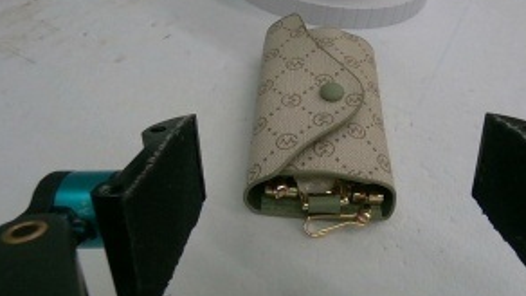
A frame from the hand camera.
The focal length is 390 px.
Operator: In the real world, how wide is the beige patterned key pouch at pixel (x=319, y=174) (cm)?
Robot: 5.6 cm
